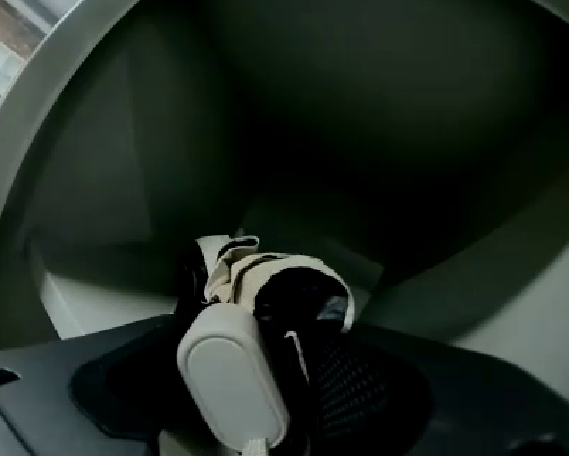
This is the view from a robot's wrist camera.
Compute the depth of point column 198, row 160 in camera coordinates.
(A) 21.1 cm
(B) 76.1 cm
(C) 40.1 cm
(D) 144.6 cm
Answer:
(A)
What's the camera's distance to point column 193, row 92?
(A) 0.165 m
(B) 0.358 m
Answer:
(A)
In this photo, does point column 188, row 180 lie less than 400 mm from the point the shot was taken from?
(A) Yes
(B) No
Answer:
(A)
